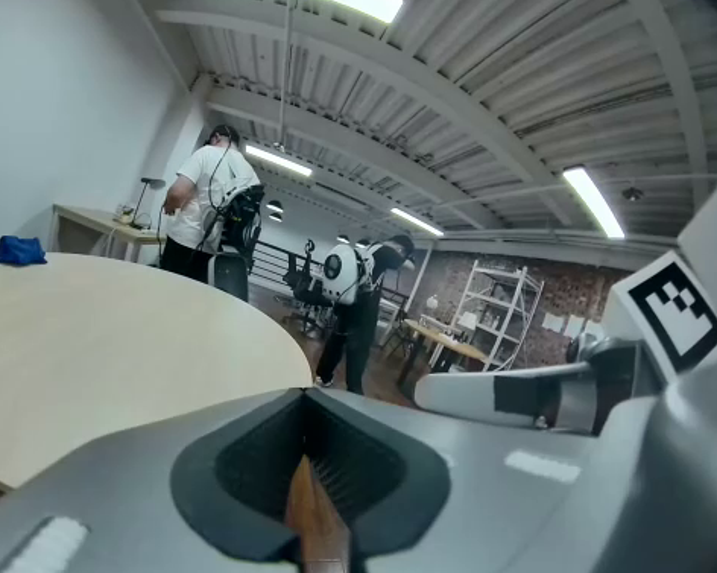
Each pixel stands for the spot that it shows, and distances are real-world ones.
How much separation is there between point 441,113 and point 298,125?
1731mm

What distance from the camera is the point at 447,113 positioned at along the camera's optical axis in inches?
64.03

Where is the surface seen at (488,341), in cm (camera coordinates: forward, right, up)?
(333.0, 197.2, -81.1)

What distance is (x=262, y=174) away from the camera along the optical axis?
3785mm

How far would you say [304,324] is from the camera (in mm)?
2987

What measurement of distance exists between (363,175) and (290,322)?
9.515 ft

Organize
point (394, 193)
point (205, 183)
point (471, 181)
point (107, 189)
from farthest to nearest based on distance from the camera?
point (394, 193) → point (471, 181) → point (107, 189) → point (205, 183)

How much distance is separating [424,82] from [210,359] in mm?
2208

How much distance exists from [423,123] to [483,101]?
29.14 inches

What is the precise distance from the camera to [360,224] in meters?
4.51

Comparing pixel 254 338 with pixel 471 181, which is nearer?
pixel 254 338

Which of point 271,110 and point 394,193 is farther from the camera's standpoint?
point 394,193

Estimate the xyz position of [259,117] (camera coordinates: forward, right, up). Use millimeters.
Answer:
(2304, -1161, 2162)

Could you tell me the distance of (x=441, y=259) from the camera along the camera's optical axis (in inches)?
180.10

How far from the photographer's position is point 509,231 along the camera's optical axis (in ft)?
10.61

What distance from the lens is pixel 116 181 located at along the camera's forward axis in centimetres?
135.0

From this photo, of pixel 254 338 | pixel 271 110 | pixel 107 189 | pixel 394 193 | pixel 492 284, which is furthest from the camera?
pixel 394 193

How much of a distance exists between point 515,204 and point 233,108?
4.07 metres

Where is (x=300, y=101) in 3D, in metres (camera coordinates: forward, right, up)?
(2.276, -0.611, 2.284)

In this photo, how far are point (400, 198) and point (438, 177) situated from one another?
129.0cm

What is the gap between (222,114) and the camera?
2776 millimetres

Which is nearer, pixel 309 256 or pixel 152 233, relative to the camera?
pixel 152 233

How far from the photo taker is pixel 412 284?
4728 millimetres
